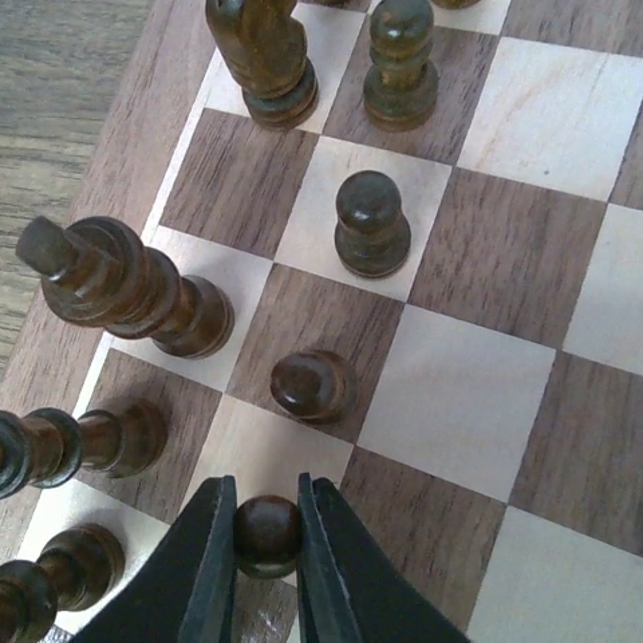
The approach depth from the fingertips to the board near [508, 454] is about 0.7 centimeters.
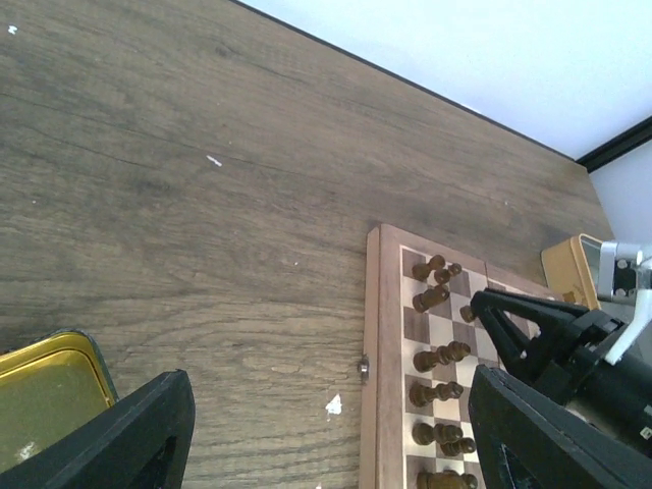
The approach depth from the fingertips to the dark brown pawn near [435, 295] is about 23.5 centimeters.
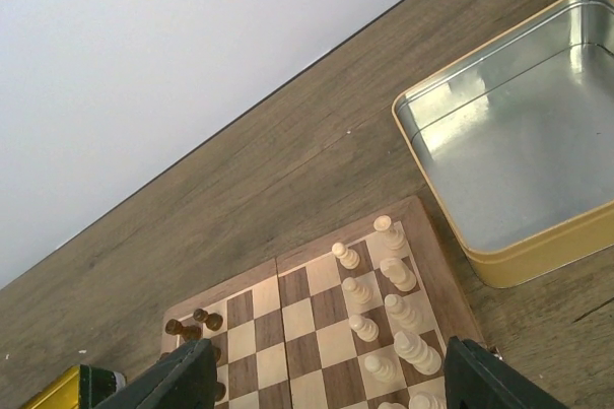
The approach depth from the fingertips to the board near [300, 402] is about 13.5 centimeters.
